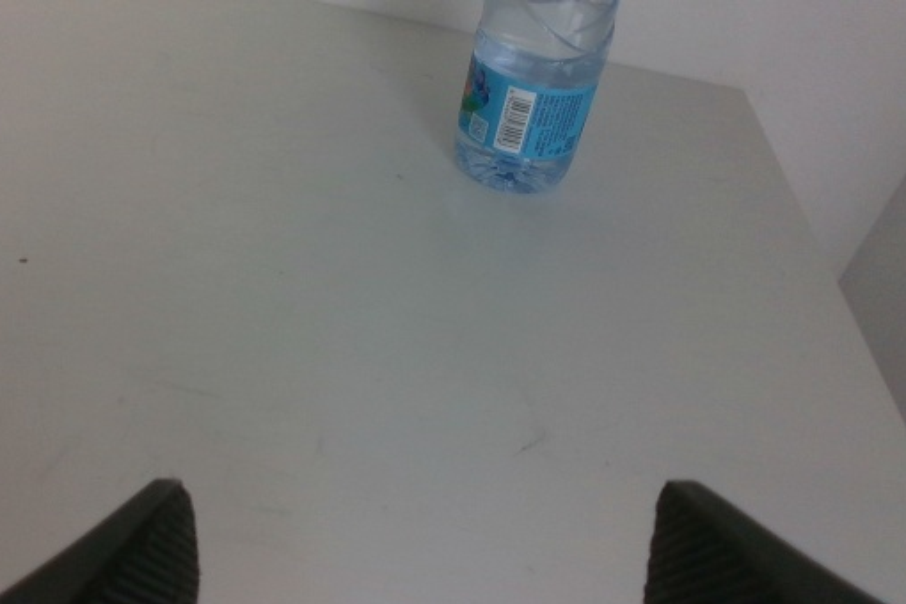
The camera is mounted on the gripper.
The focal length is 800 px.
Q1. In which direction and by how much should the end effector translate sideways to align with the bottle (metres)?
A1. Right 0.065 meters.

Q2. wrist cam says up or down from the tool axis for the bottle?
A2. Up.

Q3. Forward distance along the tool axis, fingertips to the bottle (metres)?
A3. Around 0.298 meters.

